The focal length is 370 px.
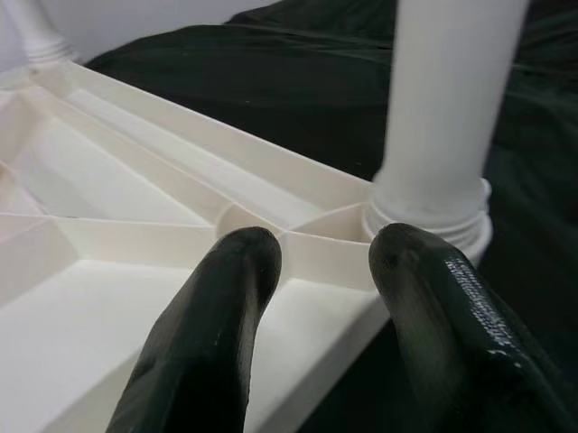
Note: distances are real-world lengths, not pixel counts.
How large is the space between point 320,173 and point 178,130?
0.141 meters

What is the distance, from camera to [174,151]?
0.274 metres

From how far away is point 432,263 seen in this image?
0.071m

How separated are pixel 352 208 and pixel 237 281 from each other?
0.356ft

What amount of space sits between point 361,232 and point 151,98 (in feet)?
0.701

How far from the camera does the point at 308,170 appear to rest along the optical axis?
0.203 m

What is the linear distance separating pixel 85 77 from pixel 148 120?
0.355ft

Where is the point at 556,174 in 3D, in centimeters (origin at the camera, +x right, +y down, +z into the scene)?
(14.5, -2.2, 20.3)

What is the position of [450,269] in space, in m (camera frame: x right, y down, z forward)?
(0.029, 0.010, 0.068)

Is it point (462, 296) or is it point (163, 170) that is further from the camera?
point (163, 170)

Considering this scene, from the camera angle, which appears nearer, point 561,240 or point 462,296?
point 462,296

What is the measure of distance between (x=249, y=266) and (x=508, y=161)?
0.653ft

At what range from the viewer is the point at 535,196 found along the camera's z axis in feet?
0.617

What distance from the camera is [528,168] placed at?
0.688 ft

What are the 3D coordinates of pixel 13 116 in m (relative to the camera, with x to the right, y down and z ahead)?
(-0.238, -0.083, 0.310)

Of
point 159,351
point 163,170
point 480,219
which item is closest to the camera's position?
point 159,351

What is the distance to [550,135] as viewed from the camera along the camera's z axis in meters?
0.234

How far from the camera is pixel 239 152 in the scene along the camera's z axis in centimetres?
24.4

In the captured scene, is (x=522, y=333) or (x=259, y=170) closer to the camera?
(x=522, y=333)

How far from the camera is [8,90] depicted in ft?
1.087

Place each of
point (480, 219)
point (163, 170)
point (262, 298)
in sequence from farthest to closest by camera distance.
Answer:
1. point (163, 170)
2. point (480, 219)
3. point (262, 298)

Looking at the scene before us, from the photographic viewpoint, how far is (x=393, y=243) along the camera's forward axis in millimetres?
87
